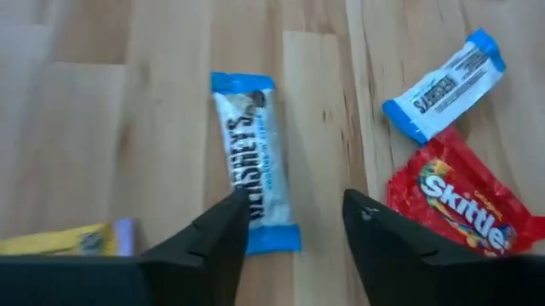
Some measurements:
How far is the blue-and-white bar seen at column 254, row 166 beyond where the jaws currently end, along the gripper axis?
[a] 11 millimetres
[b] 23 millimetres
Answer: b
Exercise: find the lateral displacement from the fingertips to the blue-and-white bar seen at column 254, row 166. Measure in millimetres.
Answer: 20 millimetres to the left.
